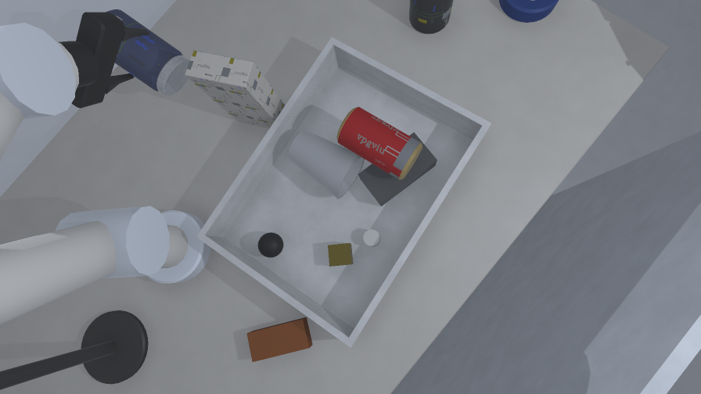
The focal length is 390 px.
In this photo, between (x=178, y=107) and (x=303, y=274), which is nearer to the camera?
(x=303, y=274)

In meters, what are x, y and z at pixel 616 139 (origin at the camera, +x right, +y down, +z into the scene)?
(1.056, -0.229, 1.543)

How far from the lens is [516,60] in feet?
2.250

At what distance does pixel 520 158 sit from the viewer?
2.156 feet

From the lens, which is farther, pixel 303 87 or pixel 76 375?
pixel 76 375

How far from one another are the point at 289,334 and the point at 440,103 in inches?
17.51

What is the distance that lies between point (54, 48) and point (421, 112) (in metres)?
0.525

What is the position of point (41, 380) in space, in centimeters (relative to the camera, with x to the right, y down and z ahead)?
(-55.4, 32.9, 69.7)

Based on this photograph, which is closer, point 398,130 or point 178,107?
point 398,130

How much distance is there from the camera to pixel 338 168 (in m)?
0.607

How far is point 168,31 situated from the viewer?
30.86 inches

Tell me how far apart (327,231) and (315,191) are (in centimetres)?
7.4

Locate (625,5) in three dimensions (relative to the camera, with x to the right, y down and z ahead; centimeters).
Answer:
(115.2, -80.5, 162.7)

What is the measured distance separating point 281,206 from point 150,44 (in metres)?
0.331

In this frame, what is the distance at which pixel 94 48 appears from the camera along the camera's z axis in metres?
0.519

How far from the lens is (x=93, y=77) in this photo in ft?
1.719

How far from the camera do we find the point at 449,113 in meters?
0.630

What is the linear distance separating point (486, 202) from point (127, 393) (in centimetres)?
69.9

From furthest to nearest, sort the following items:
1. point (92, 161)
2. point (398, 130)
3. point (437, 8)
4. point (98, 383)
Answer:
1. point (92, 161)
2. point (98, 383)
3. point (437, 8)
4. point (398, 130)

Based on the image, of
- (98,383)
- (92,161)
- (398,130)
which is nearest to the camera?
(398,130)

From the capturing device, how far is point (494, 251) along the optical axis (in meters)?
0.638

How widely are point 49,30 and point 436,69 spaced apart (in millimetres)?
693

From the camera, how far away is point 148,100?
76.4cm
